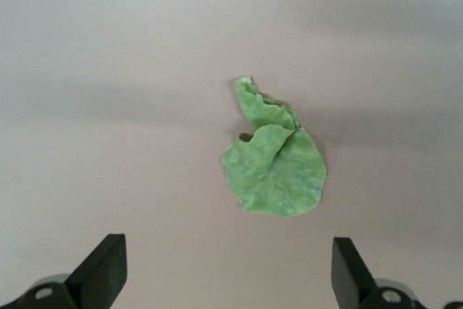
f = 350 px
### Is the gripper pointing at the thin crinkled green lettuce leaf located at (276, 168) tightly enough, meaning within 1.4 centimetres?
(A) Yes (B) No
B

